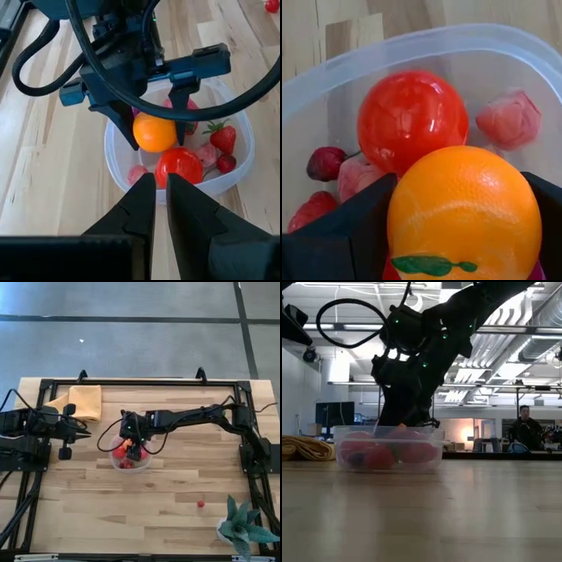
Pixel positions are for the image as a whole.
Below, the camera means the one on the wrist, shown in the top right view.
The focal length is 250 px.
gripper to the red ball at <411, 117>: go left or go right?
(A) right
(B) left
B
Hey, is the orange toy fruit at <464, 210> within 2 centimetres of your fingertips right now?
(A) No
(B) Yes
A
